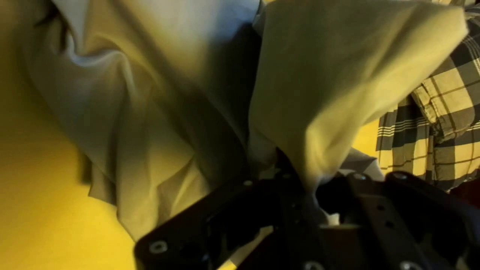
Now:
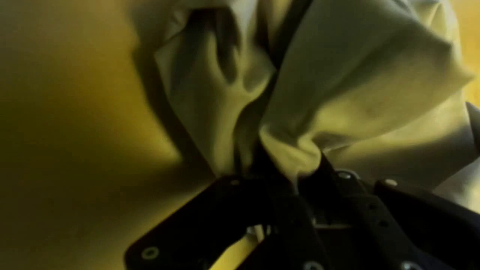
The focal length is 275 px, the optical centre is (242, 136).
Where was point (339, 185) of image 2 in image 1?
on the gripper
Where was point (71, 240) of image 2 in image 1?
out of view
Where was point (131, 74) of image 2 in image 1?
out of view
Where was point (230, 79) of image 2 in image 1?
out of view
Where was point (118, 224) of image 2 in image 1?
out of view
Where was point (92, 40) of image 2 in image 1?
out of view
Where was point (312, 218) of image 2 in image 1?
on the gripper
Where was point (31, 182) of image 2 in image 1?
out of view
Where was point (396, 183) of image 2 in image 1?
on the gripper
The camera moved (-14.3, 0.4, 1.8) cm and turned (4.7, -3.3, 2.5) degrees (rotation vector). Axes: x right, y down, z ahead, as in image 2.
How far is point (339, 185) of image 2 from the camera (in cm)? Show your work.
In image 1: it moves with the camera, so can't triangulate
Estimated depth ~ 12.0 cm
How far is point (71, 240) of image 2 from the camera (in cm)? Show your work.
In image 1: out of view, so can't triangulate
Estimated depth ~ 13.0 cm
